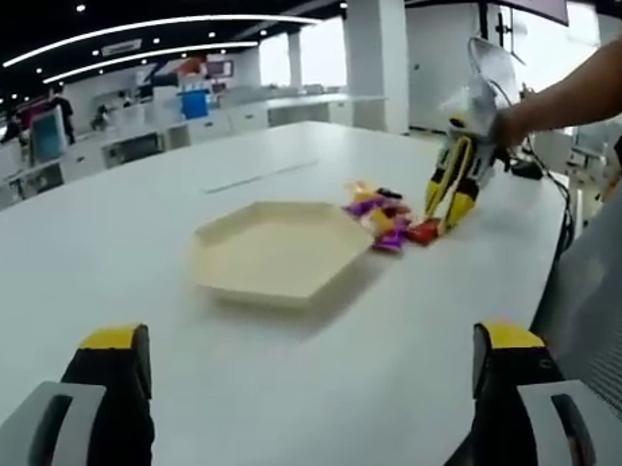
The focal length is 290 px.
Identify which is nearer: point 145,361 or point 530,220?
point 145,361

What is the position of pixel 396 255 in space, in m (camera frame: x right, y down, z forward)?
(0.105, 0.029, 0.344)

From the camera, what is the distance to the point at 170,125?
6.815 feet

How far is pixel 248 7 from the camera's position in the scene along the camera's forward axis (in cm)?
411.8

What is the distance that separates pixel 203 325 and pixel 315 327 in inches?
4.28

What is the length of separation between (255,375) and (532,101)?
0.483 meters

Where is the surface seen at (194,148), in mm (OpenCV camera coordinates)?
(-451, -319, 1006)

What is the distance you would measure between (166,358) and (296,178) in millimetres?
474

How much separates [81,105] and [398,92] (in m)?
6.768

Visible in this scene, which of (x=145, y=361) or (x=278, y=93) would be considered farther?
(x=278, y=93)

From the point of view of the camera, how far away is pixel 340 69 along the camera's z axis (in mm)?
4767

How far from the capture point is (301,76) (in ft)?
17.624

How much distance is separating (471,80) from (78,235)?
712mm

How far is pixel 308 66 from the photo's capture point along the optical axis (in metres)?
5.262

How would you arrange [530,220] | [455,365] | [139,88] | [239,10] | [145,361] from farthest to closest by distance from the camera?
[139,88] > [239,10] > [530,220] > [455,365] > [145,361]

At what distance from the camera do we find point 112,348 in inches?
2.87

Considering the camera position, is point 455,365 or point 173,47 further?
point 173,47

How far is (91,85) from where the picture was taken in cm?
447.2

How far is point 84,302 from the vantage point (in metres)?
0.269

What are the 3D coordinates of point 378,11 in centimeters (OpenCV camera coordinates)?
(105.1, -333.6, 328.3)

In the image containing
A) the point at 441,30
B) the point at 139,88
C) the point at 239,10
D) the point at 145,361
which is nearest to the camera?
the point at 145,361

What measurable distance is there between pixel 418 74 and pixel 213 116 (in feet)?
12.891

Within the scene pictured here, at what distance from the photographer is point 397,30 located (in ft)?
11.704
